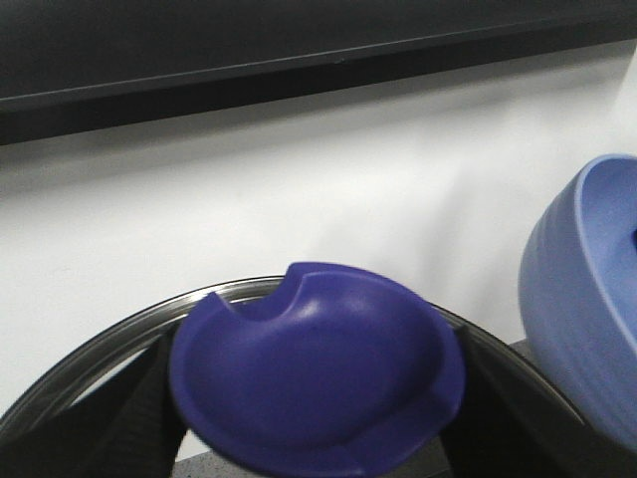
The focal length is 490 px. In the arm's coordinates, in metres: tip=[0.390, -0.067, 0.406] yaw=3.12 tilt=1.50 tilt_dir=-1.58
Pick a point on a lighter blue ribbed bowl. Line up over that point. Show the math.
Lighter blue ribbed bowl: at (578, 271)
Going straight down, the gripper lands at: (317, 358)
Error right in the picture: about 0.093 m
Error up in the picture: about 0.061 m
Picture right, in the arm's axes = (cos(yaw), sin(yaw)) = (cos(3.12), sin(3.12)) = (-1.000, 0.022)
Picture up, in the arm's axes = (-sin(yaw), cos(yaw)) = (-0.022, -1.000)
Move = error right * picture right + error up * picture up = 0.093 * (-1.000, 0.022) + 0.061 * (-0.022, -1.000) = (-0.094, -0.059) m
New position = tip + move = (0.390, -0.067) + (-0.094, -0.059) = (0.296, -0.126) m
Length of the move = sqrt((-0.094)^2 + (-0.059)^2) = 0.111 m
Lined up to begin with (within 0.02 m)? 0.111 >= 0.02, so no
